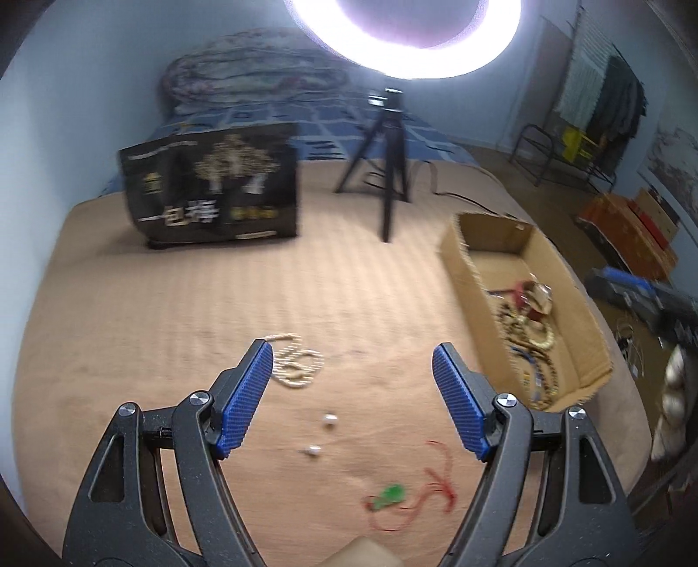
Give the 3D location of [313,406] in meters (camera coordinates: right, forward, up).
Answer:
(-0.032, 0.216, -0.116)

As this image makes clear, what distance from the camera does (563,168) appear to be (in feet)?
5.971

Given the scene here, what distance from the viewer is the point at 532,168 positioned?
5.296ft

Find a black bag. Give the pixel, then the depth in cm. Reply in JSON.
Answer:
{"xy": [213, 187], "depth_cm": 28.0}

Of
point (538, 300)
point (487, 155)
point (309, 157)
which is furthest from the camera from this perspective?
point (487, 155)

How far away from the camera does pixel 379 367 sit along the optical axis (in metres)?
0.248

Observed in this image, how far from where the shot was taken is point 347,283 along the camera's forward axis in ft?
1.022

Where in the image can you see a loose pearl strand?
(297,367)

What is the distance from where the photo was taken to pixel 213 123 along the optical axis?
673mm

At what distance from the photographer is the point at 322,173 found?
470 millimetres

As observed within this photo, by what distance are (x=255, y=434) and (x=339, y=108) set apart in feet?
3.251

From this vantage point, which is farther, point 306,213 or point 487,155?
point 487,155

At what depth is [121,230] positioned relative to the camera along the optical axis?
31.9 cm

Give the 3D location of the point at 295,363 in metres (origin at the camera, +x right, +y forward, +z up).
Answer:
(-0.051, 0.239, -0.083)

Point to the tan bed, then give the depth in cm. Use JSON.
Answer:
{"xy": [183, 313], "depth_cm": 25.4}

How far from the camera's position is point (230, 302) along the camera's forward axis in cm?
27.4

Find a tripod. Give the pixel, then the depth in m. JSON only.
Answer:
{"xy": [388, 175], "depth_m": 0.336}

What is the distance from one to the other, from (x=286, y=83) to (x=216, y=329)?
38.29 inches

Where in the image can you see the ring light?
(405, 39)

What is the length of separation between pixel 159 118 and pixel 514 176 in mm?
1987

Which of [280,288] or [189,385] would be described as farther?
[280,288]

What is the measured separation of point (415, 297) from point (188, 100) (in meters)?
1.044
